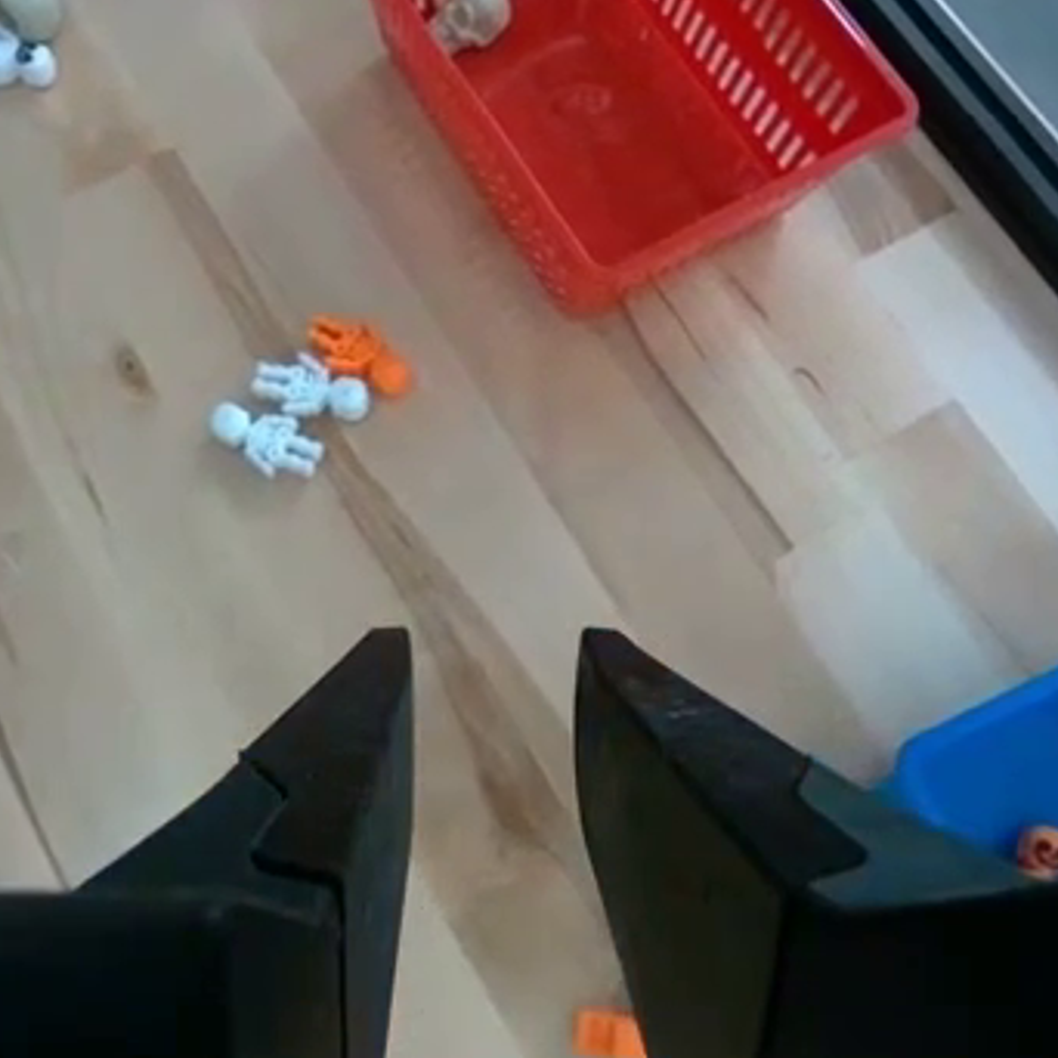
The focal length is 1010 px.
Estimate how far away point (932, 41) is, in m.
0.336
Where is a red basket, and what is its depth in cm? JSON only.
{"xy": [682, 88], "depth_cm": 34.8}
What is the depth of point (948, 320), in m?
0.327
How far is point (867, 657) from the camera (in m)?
0.296
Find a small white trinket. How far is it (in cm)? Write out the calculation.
Pixel: (270, 440)
Opposite edges: (225, 406), (314, 472)
Size in pixels = sqrt((314 - 225)**2 + (472 - 406)**2) = 111 px
Actual size ~ 3.4 cm
Distance from the camera = focal length * actual size / size in pixels = 1010 * 3.4 / 111 = 30.9 cm
